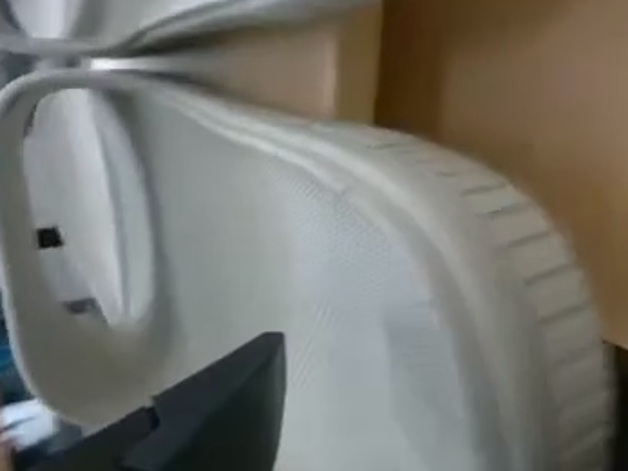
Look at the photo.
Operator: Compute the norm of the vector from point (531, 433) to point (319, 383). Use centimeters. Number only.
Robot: 5.5
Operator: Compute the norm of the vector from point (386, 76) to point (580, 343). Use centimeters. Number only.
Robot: 13.3
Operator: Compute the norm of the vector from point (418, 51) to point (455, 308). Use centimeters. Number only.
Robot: 12.1
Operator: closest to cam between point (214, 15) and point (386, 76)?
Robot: point (214, 15)
